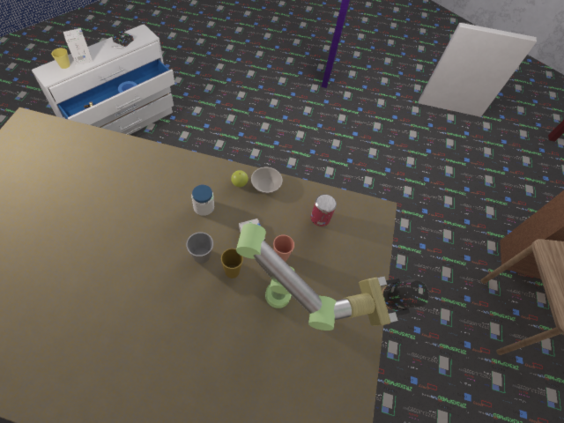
Question: The cup near (283,246) closer than the point at (283,421)?
Answer: no

Question: The point at (390,222) closer than the point at (454,407)?
Answer: yes

Question: The point at (311,141) closer than the can near (323,210)?
Answer: no

Question: The point at (360,295) closer than the jar near (203,200)?
Answer: yes

Question: How far off is the point at (317,214) from whoever took this picture? Give it in feet.
Answer: 4.6

Question: Looking at this photo, what's the depth of the point at (161,202)? Give it in feet.
Answer: 4.7

Question: Estimate, in the real 3D scene, the distance from the point at (283,421) to the cup near (283,246). Give it in feet.
Answer: 1.8

Question: Not the pixel distance, the real one: how far is the point at (390,222) from the jar near (203,200)? Give it in feet.
Answer: 2.3

